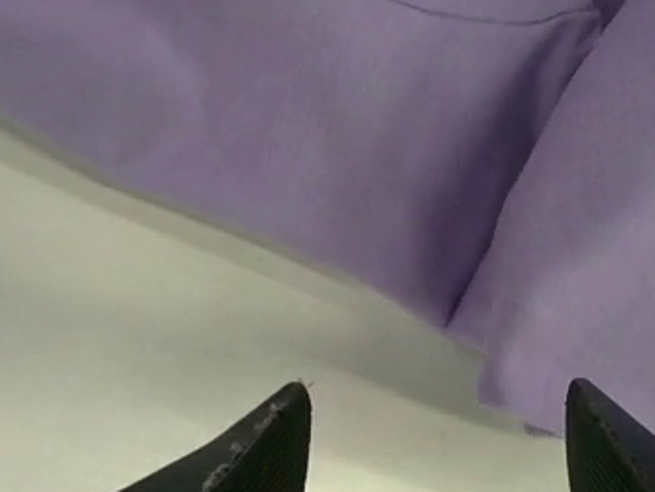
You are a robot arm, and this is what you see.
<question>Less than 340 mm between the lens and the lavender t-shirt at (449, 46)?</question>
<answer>Yes</answer>
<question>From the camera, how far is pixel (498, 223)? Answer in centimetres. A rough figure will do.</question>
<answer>20 cm</answer>
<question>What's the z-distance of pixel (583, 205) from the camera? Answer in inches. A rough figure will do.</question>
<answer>7 in</answer>
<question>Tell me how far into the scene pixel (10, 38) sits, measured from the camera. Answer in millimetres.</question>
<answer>180 mm</answer>
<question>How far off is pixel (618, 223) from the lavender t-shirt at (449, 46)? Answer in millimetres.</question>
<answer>64 mm</answer>
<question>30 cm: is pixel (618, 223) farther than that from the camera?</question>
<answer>No</answer>
